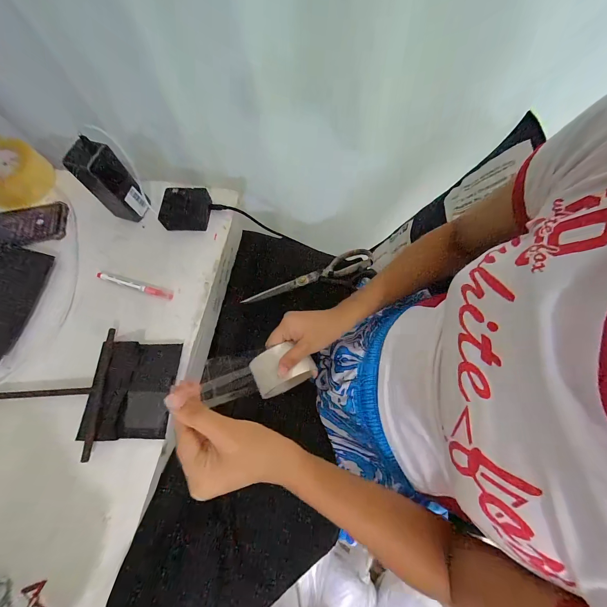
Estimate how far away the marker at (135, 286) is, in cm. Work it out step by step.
Edge pixels: (96, 275), (173, 296)
Actual size across the line of sight: about 13.3 cm
Size in pixels = sqrt((173 - 96)^2 + (296 - 275)^2) = 80 px
Focal length: about 280 px
Depth = focal length * actual size / size in pixels = 280 * 13.3 / 80 = 46.5 cm
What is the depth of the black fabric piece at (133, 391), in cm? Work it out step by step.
Edge pixels: (146, 343), (127, 438)
Actual size across the line of sight: about 14.0 cm
Size in pixels = sqrt((146 - 127)^2 + (438 - 343)^2) = 97 px
Depth = focal length * actual size / size in pixels = 280 * 14.0 / 97 = 40.4 cm
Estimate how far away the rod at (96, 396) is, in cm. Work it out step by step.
Edge pixels: (109, 329), (83, 463)
Actual size across the line of sight: about 19.7 cm
Size in pixels = sqrt((109 - 83)^2 + (463 - 329)^2) = 136 px
Depth = focal length * actual size / size in pixels = 280 * 19.7 / 136 = 40.6 cm
